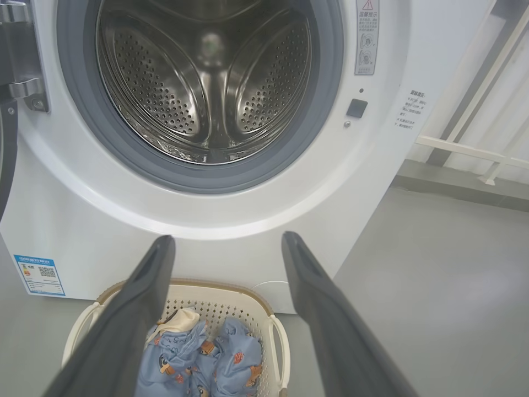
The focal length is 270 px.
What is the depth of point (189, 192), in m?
0.401
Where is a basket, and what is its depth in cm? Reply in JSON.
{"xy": [222, 301], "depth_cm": 47.0}
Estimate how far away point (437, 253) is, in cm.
86.6
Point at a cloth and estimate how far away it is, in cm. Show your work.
Location: (239, 368)
Edge pixels: (218, 357), (261, 360)
Apparent span = sqrt((261 - 218)^2 + (360 - 357)^2) = 43 px
Physical span: about 6.4 cm
Depth = focal length * physical span / apparent span = 270 * 6.4 / 43 = 40.2 cm
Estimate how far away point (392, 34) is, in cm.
29.0
